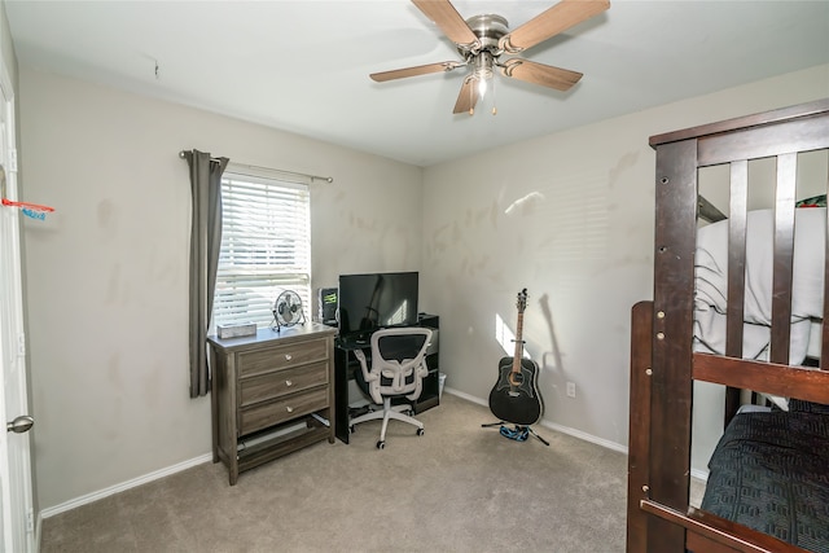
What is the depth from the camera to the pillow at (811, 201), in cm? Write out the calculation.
Edge pixels: (796, 202), (826, 201)
Real size across the view ~ 12.7 cm
Size in the image = sqrt((826 - 796)**2 + (202 - 201)**2) = 30 px
Focal length ~ 360 px
Depth = focal length * real size / size in the image = 360 * 12.7 / 30 = 152.4 cm
